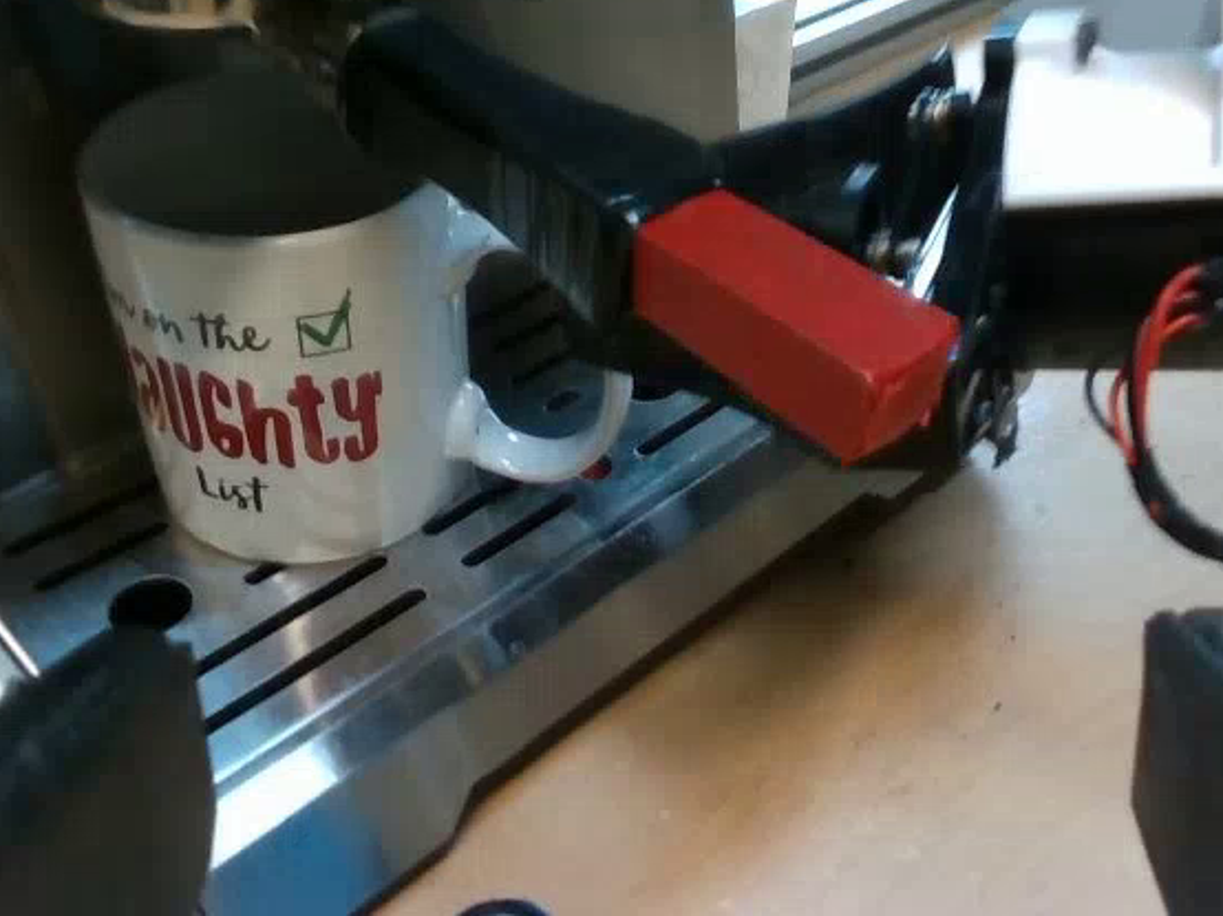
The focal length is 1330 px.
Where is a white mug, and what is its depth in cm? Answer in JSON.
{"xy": [283, 281], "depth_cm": 27.7}
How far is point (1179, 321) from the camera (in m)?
0.244
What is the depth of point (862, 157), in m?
0.275
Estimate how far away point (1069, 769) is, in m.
0.360
